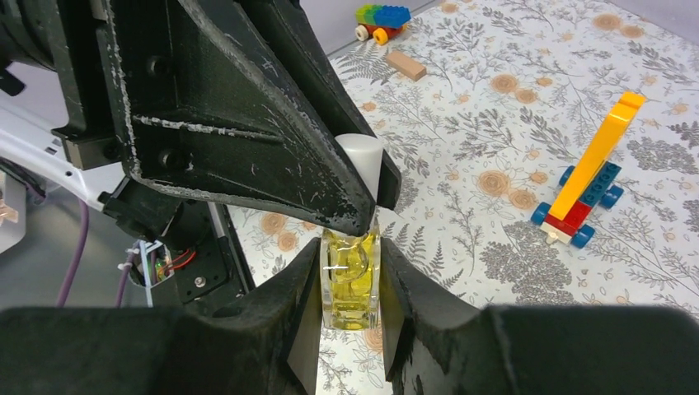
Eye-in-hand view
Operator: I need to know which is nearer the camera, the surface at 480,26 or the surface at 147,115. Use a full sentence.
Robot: Of the surface at 480,26 and the surface at 147,115, the lower depth value goes to the surface at 147,115.
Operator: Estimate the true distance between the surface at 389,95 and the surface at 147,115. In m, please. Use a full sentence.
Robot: A straight line from the surface at 389,95 to the surface at 147,115 would be 0.51 m long.
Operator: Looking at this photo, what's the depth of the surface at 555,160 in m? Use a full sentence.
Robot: From where the picture was taken, the surface at 555,160 is about 0.46 m away.
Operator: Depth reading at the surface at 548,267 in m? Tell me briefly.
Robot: The scene depth at the surface at 548,267 is 0.40 m.
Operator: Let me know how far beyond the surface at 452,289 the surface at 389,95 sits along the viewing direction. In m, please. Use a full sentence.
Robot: The depth gap between the surface at 452,289 and the farther surface at 389,95 is 0.18 m.
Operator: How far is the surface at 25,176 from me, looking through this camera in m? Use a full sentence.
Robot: The camera sees the surface at 25,176 at a depth of 0.63 m.
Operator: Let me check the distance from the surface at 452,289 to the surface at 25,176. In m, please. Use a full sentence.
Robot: The Euclidean distance from the surface at 452,289 to the surface at 25,176 measures 0.74 m.
